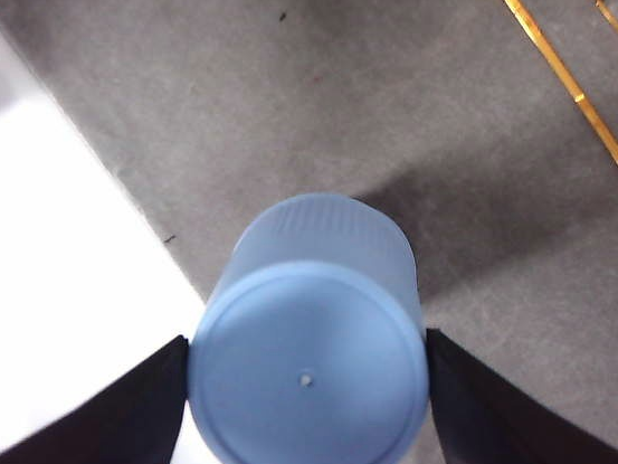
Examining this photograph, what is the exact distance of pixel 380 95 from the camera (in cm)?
30.8

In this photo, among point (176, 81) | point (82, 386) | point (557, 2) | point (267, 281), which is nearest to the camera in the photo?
point (267, 281)

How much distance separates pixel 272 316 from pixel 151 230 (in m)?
0.240

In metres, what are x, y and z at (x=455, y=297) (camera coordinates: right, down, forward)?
(0.091, 0.041, 0.315)

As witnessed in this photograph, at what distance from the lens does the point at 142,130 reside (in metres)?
0.332

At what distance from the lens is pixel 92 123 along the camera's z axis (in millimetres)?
336

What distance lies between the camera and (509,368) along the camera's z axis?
12.41 inches

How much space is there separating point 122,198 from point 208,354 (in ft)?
0.804

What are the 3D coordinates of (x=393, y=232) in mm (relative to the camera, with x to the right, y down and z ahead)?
(30, 0, 176)

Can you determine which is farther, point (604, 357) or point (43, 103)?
point (43, 103)

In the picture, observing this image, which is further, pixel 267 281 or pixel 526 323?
pixel 526 323

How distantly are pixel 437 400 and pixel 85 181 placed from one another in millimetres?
300

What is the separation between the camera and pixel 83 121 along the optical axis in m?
0.337

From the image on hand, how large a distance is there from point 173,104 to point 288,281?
0.243 metres

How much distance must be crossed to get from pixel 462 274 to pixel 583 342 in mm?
82

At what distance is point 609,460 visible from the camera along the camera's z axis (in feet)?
0.234

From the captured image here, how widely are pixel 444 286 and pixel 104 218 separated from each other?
0.229 meters

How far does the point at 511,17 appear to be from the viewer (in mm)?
293

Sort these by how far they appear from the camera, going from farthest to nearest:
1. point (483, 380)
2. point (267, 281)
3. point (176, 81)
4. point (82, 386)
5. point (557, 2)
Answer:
point (82, 386) → point (176, 81) → point (557, 2) → point (267, 281) → point (483, 380)

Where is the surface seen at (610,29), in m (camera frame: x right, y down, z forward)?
(0.170, -0.114, 0.286)

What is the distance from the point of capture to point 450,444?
0.105 meters

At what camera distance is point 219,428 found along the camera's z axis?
0.125m

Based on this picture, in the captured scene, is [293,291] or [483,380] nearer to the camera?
[483,380]
